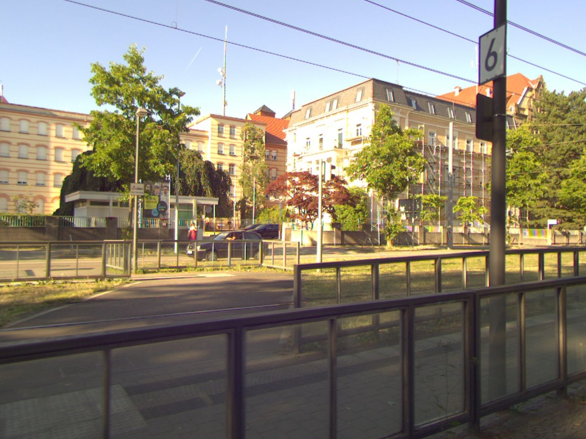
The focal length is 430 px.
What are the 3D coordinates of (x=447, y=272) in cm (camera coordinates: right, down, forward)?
(440, 147, 1290)

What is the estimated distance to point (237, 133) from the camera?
248 ft

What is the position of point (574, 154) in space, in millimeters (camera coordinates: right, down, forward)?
(37181, -8406, 60733)

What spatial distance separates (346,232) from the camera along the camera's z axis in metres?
36.9

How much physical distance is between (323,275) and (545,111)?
63.3 meters

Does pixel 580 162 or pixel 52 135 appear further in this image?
pixel 52 135

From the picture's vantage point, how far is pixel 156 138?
20.7 m

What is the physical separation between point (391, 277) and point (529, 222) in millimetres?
67400

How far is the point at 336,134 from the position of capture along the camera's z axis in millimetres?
54768

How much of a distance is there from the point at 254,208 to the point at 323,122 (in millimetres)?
18792

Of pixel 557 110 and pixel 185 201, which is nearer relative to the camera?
pixel 185 201

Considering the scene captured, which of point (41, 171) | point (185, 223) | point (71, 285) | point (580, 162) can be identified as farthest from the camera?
point (41, 171)

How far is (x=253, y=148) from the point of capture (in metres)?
73.5

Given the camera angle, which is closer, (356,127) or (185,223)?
(185,223)

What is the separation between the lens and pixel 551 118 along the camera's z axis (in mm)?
62575

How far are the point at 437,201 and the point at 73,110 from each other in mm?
58477

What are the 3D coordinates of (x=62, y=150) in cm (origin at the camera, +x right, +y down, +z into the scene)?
(-3810, -1100, 6817)

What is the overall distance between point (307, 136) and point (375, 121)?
87.9 feet

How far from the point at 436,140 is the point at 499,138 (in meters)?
57.5

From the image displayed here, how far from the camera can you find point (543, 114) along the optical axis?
210 ft

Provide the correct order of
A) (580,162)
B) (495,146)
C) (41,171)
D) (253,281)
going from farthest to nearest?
(41,171) > (580,162) > (253,281) > (495,146)

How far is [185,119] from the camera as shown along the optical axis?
21.3 metres

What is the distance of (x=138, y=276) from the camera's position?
10423mm
